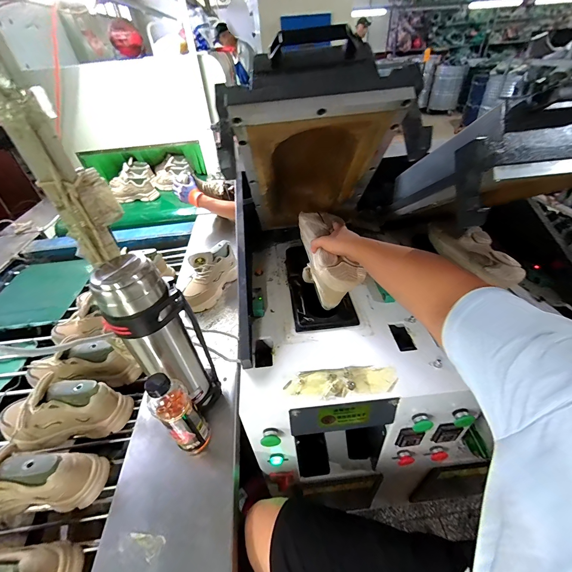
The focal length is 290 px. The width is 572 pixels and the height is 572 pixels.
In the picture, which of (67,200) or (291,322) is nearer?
(67,200)

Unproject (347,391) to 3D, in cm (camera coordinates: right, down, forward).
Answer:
(11.6, 19.8, 53.7)

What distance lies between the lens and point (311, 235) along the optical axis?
66.9 cm

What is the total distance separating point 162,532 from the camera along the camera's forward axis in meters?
0.51

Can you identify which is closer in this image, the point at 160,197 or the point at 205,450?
the point at 205,450

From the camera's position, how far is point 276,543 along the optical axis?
1.614 ft

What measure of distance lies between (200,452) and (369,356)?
42.6cm

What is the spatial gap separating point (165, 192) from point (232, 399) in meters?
1.60

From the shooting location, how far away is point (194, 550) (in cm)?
48.8

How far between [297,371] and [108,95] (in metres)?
2.01

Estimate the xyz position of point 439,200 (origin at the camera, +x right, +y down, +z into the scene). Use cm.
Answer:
(32.5, -18.1, 60.5)

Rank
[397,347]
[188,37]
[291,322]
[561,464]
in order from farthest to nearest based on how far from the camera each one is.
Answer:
1. [188,37]
2. [291,322]
3. [397,347]
4. [561,464]

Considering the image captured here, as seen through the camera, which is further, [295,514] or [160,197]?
[160,197]

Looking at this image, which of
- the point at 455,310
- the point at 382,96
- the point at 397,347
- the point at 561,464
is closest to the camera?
the point at 561,464

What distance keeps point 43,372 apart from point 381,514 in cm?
121.7

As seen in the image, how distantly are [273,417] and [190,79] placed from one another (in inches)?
74.66

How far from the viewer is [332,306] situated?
67.4 cm

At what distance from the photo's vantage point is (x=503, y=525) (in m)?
0.25

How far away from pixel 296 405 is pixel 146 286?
34.0cm

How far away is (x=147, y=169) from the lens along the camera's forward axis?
186.6cm

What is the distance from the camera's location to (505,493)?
255mm

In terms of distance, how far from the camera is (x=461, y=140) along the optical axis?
1.872 feet

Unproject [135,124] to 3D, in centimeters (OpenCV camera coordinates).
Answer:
(-95.0, -102.1, 180.4)
